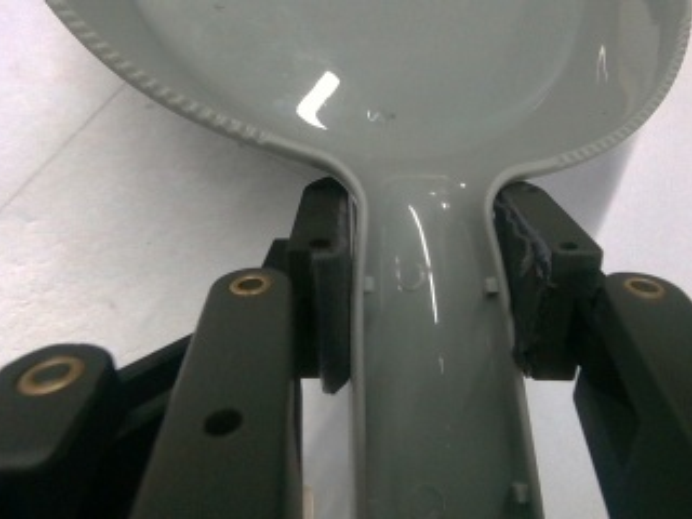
What distance is the surface at (362, 100) from the camera at? Answer in cm.
Answer: 12.4
Give the depth of the surface at (35, 158) relative to the camera. Answer in cm.
Answer: 14.5
Quick one: depth of the surface at (630, 448)? Answer in cm.
Answer: 6.2
how far is it the surface at (35, 158) to the surface at (677, 191)
Answer in cm.
Answer: 20.1
Judging by depth only, is the surface at (604, 388) nearer to the viewer than the surface at (677, 191)? Return a boolean.
Answer: true
Find the depth of the surface at (165, 61). Answer in cm.
Answer: 10.9
Along the viewing direction, how far away is the surface at (643, 383)? Answer in cm.
Answer: 5.8
